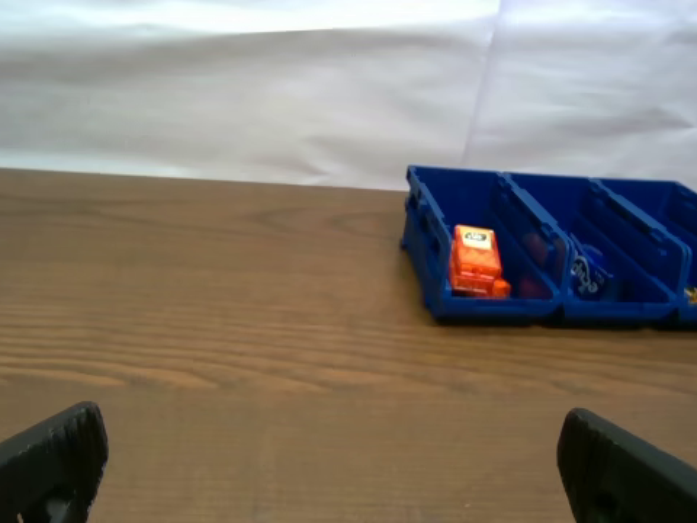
the surface at x=182, y=376 distance from viewpoint ... 0.32 metres.
the surface at x=609, y=448 → the surface at x=9, y=69 length ... 0.66 metres.
the surface at x=269, y=148 camera depth ... 0.59 metres.
the surface at x=609, y=448 camera distance ... 0.08 metres.
the surface at x=9, y=69 camera depth ... 0.51 metres.
the surface at x=182, y=376 distance from the surface at x=269, y=148 ... 0.35 metres.
the surface at x=192, y=191 compared to the surface at x=596, y=467, nearer ... The surface at x=596, y=467.
